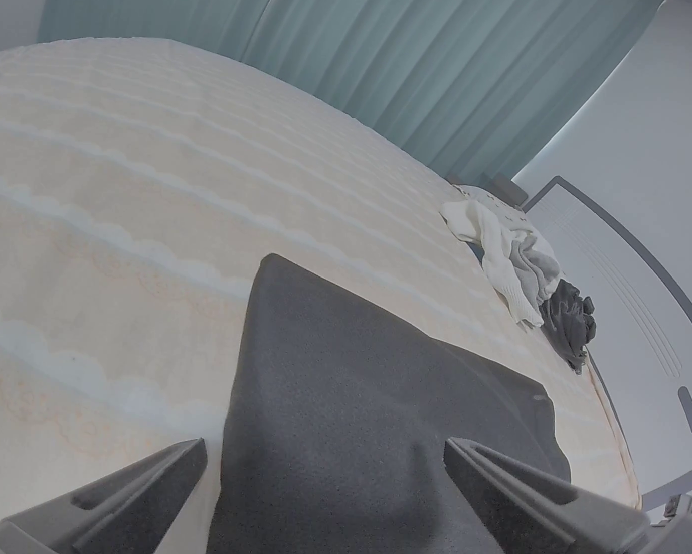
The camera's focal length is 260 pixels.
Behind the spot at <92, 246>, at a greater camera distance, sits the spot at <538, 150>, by 1.32 m.
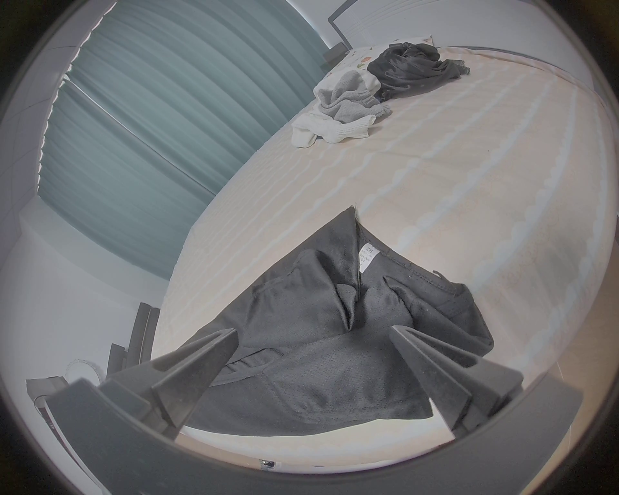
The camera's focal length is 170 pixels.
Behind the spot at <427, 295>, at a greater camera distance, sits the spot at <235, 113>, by 0.97 m.
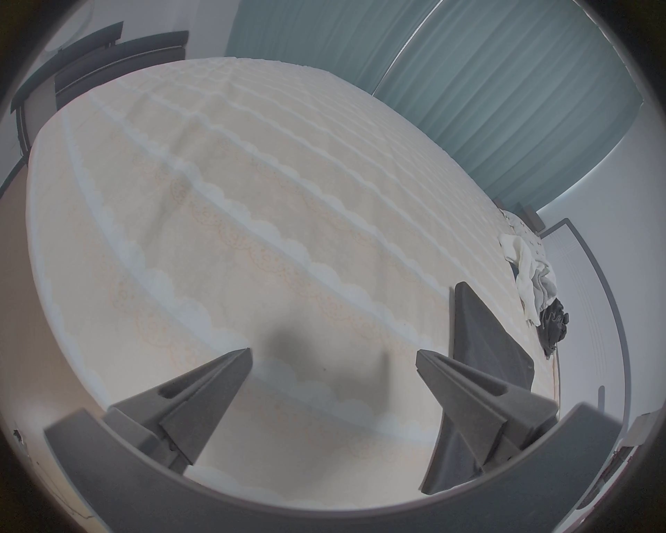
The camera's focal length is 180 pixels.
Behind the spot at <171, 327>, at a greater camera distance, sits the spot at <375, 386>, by 0.04 m.
